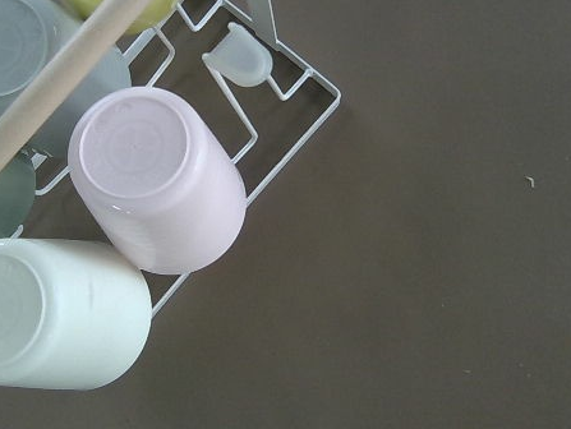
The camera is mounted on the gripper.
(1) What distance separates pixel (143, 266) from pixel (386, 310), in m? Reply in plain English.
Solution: Close to 0.163 m.
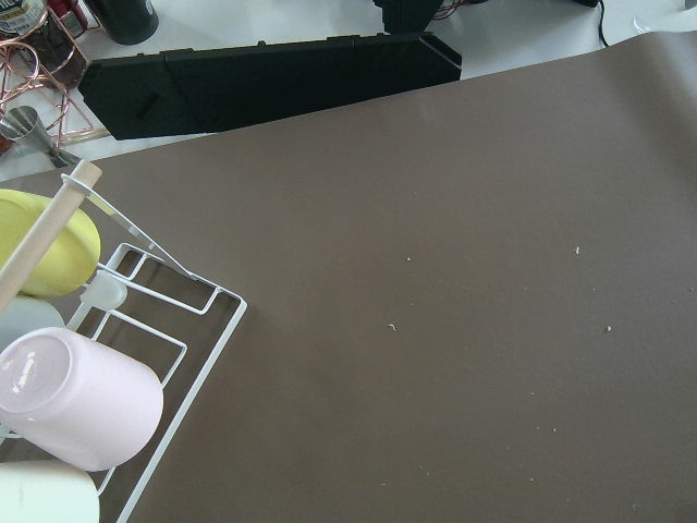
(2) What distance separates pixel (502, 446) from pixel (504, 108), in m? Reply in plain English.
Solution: Close to 0.315 m.
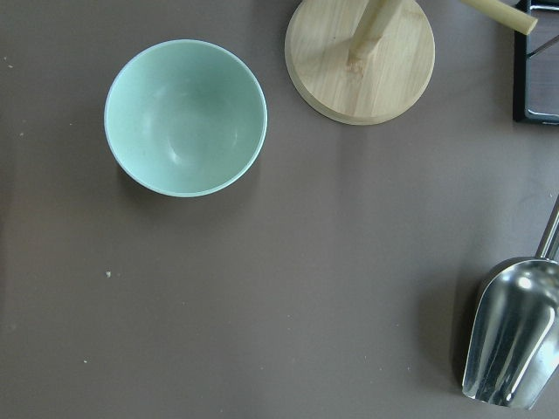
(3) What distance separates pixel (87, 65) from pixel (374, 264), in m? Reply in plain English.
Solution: Close to 0.340 m.
